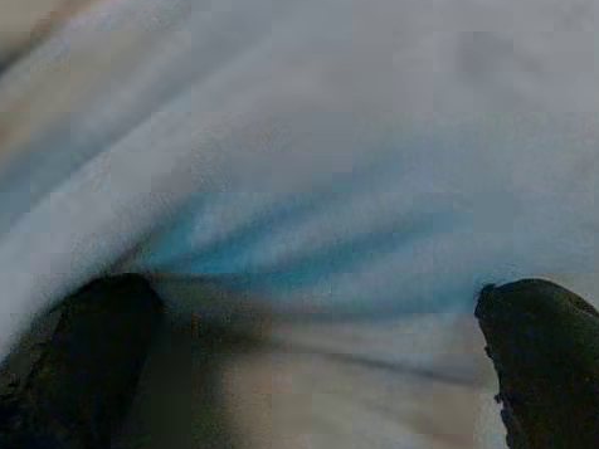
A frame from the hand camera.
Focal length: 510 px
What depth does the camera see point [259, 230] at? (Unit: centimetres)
approx. 9.1 centimetres
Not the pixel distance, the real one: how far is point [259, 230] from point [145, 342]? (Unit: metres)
approx. 0.027 metres
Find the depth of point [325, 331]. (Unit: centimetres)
approx. 10.2 centimetres
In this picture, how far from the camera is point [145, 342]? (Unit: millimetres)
approx. 82 millimetres
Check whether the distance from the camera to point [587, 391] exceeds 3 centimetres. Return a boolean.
true
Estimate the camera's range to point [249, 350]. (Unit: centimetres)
approx. 10.2 centimetres
